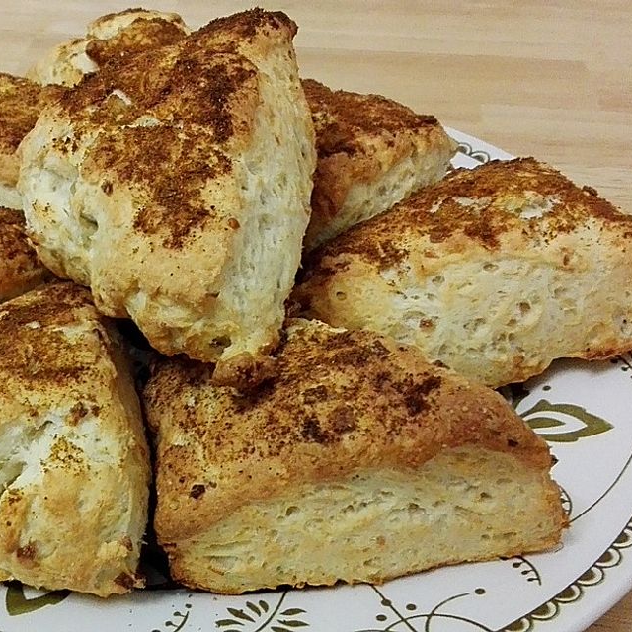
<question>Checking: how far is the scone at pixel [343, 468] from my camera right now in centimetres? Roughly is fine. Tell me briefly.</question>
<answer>34 cm from the camera.</answer>
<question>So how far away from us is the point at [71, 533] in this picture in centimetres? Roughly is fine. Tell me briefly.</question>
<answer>Maybe 34 cm.</answer>
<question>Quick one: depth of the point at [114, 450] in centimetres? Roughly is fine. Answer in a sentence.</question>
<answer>The depth is 35 cm.</answer>
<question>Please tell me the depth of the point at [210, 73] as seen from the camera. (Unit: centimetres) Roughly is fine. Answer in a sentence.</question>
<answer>It's 39 cm away.</answer>
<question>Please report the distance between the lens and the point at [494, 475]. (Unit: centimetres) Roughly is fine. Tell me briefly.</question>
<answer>35 cm, roughly.</answer>
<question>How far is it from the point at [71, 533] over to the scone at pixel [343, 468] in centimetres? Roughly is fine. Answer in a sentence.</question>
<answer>They're about 7 cm apart.</answer>
